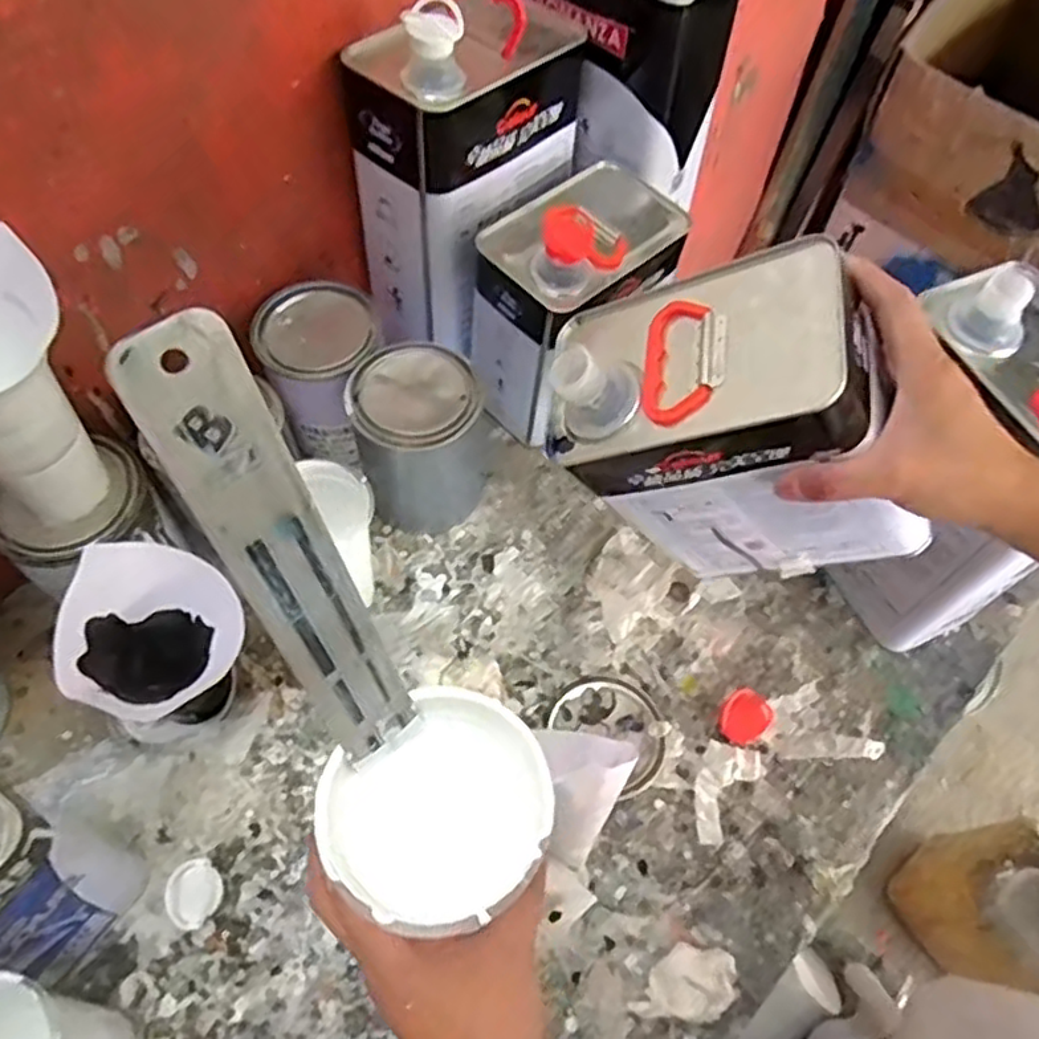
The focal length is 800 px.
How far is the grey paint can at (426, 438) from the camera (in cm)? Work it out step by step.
Opposite edges: (417, 342), (417, 533)
Physical size ≈ 16.3 cm
Apparent size = 533 − 342 = 191 px
Distance from the camera = focal length × physical size ÷ apparent size = 800 × 16.3 ÷ 191 = 68.3 cm
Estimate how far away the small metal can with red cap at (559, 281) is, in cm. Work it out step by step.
Opposite edges: (656, 189), (489, 414)
Physical size ≈ 24.8 cm
Apparent size = √((656 − 489)² + (414 − 189)²) = 280 px
Distance from the camera = focal length × physical size ÷ apparent size = 800 × 24.8 ÷ 280 = 70.9 cm
